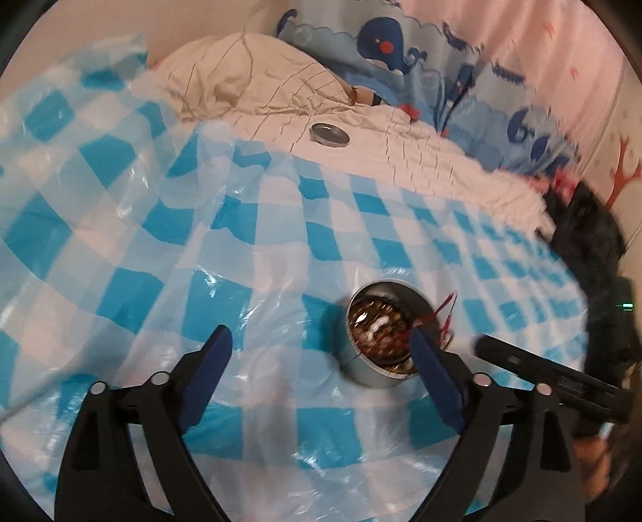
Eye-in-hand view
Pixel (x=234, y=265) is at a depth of 216 mm.
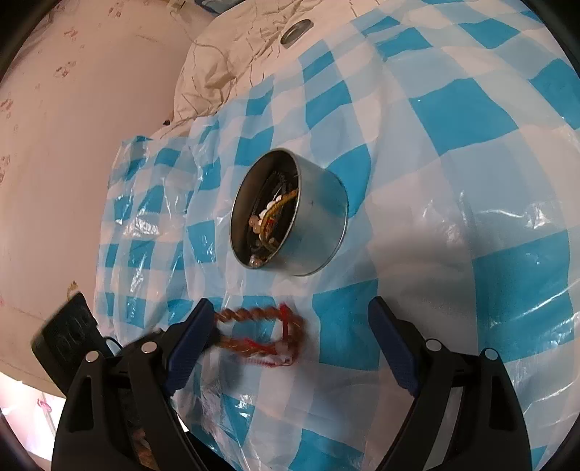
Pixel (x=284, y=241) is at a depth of 139 mm.
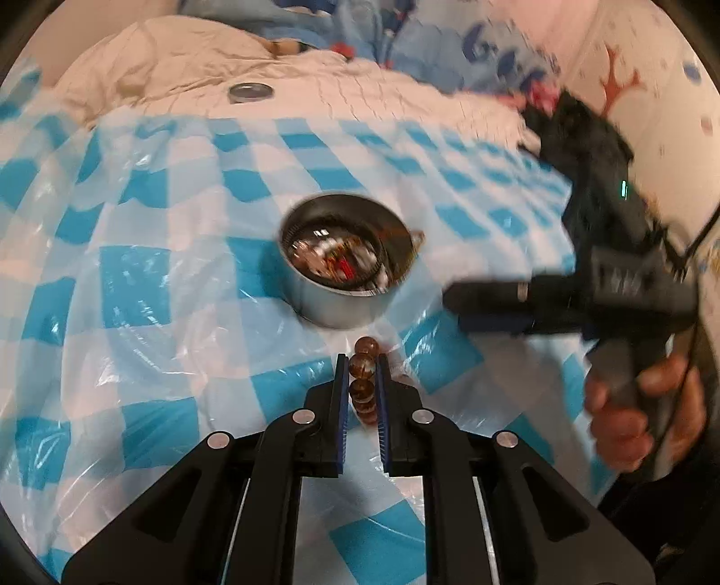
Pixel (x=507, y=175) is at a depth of 462 mm.
